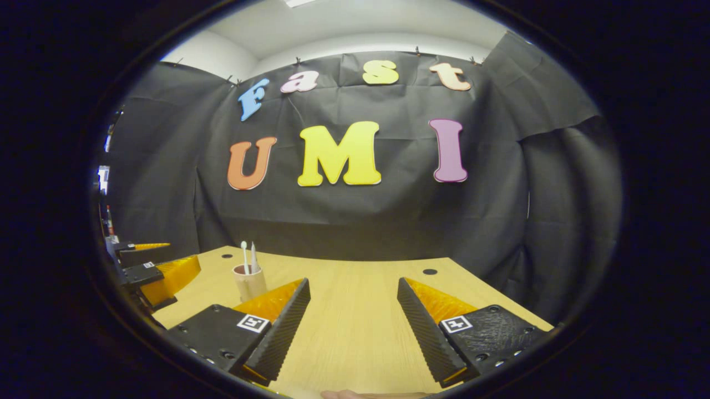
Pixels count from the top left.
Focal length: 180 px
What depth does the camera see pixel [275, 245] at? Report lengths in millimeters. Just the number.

699

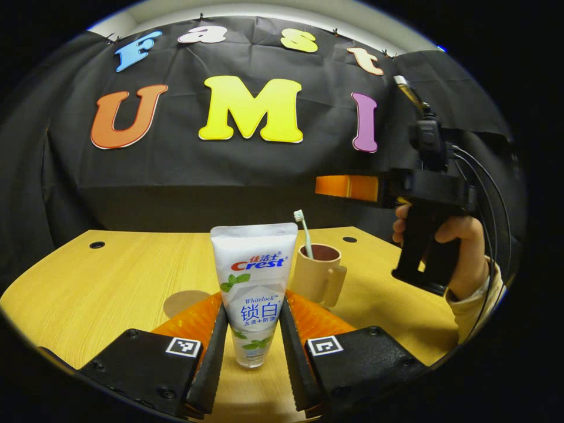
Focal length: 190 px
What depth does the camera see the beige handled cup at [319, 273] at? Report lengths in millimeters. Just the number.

258

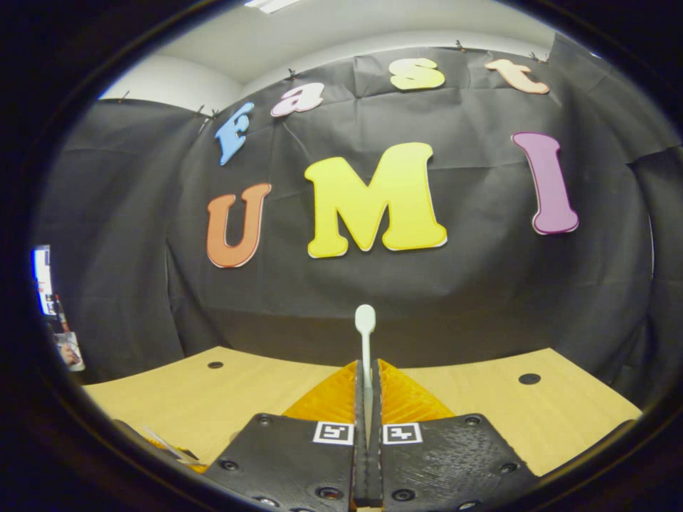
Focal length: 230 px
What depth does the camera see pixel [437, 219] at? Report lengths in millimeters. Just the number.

462

